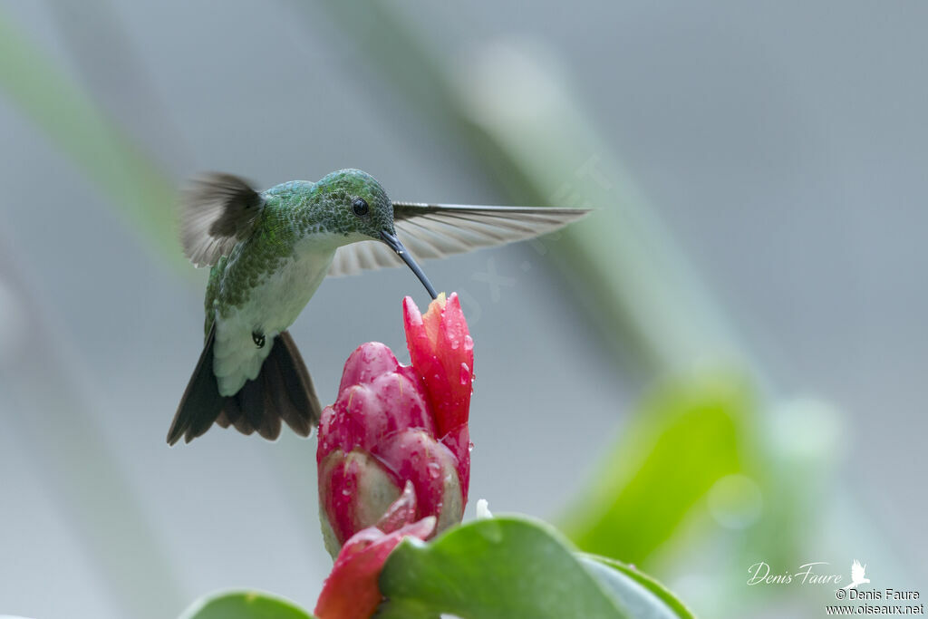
nearest pick (the hummingbird at (294, 269), pixel (105, 98)) = The hummingbird at (294, 269)
pixel (241, 394) depth estimate = 35 centimetres
depth at pixel (783, 452) = 33 centimetres
sensor-to-pixel (6, 45) distance = 38 centimetres
